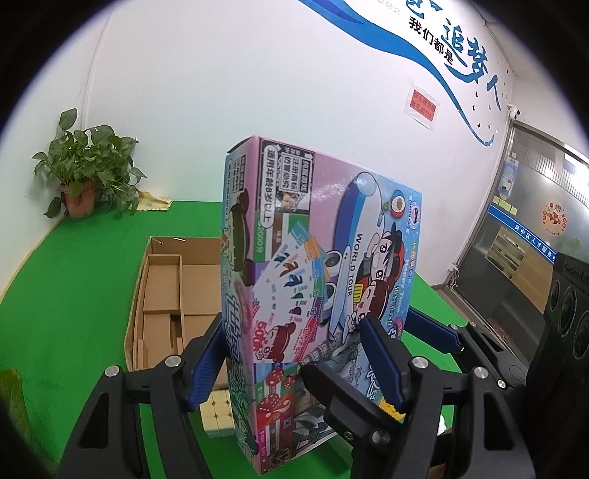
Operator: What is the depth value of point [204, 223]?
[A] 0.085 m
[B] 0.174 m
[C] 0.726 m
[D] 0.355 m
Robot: [C] 0.726 m
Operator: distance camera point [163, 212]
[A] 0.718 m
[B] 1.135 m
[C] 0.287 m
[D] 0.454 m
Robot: [A] 0.718 m
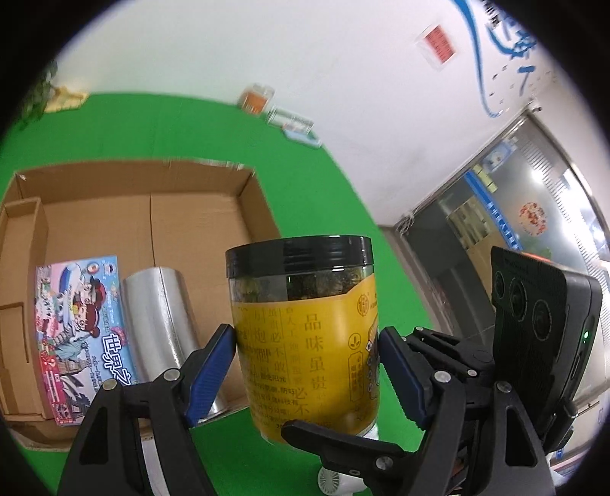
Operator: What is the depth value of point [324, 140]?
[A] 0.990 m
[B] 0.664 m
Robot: [A] 0.990 m
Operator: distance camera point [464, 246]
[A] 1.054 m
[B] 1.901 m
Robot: [B] 1.901 m
